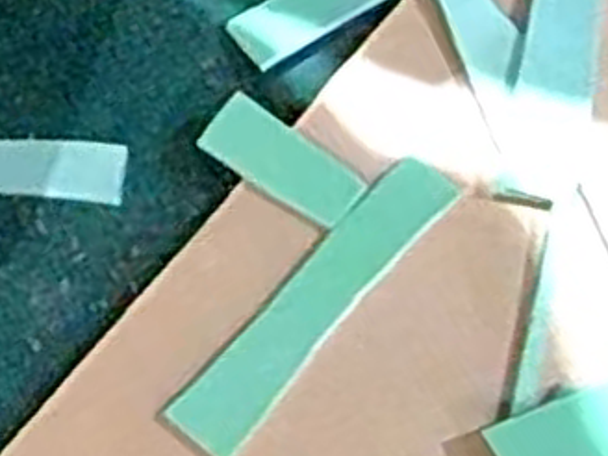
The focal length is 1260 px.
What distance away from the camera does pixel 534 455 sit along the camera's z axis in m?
0.34

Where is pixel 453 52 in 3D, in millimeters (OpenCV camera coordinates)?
(46, -54, 393)

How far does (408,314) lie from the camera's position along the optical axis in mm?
357

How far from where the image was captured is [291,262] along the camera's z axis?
36.1 centimetres

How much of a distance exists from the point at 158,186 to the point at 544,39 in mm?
127

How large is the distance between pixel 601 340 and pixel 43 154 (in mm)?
170

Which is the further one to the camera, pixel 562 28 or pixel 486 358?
pixel 562 28

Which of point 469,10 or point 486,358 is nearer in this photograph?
point 486,358

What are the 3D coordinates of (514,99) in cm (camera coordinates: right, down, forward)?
(6.3, -3.9, 38.6)

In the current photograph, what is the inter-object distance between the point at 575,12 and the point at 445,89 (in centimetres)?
4.9

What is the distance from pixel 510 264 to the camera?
0.36 m

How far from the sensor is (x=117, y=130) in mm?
381

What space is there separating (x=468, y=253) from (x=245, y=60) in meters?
0.09

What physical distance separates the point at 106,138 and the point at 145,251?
0.04 meters

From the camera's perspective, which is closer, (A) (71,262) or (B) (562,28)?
(A) (71,262)

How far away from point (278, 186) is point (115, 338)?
0.213 feet

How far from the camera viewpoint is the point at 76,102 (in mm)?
385

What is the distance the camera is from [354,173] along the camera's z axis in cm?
37.1

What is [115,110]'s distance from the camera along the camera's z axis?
0.39 meters

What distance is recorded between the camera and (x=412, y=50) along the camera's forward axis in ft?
1.29

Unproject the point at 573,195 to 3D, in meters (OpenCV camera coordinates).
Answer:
(0.078, -0.009, 0.375)
